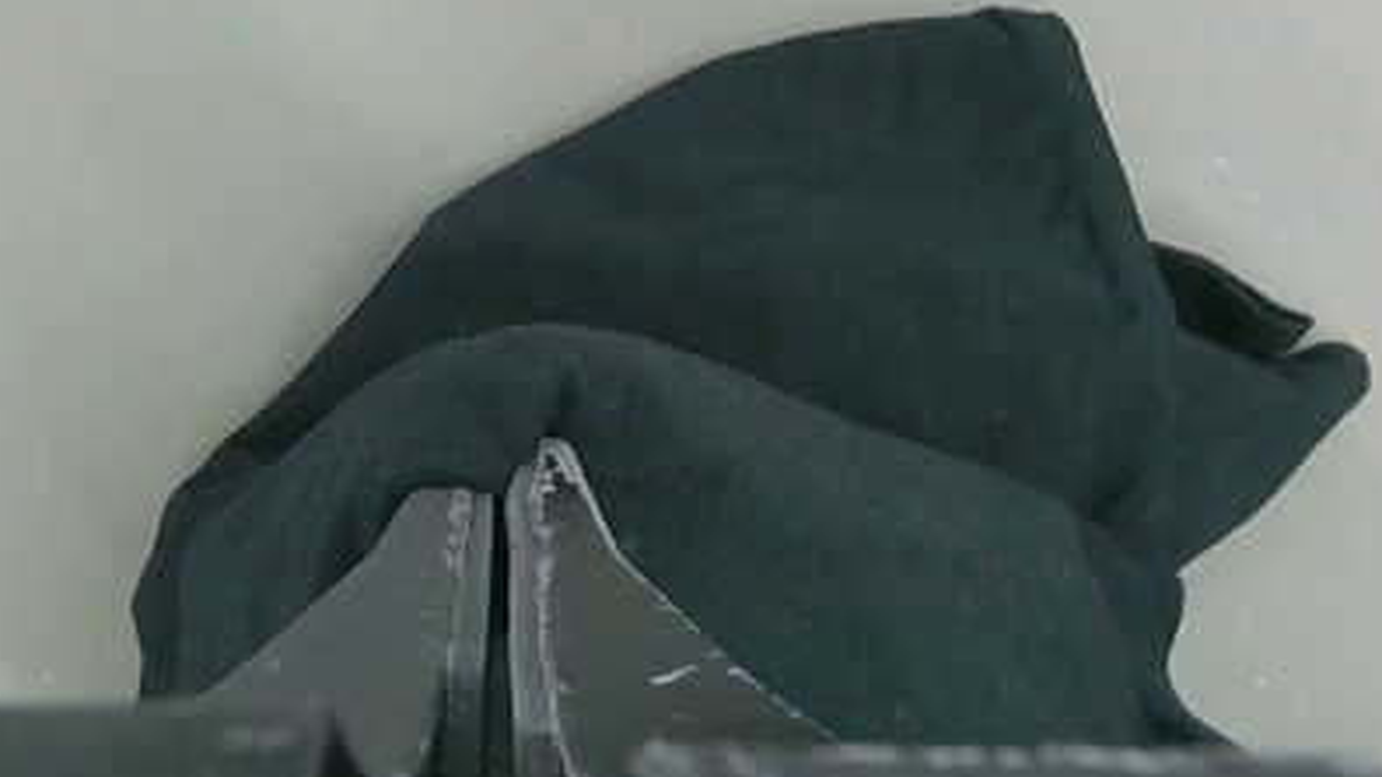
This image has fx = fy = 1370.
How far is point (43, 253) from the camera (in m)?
0.37
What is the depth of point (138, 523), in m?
0.36
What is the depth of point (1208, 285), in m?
0.36
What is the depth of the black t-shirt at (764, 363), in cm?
36.9
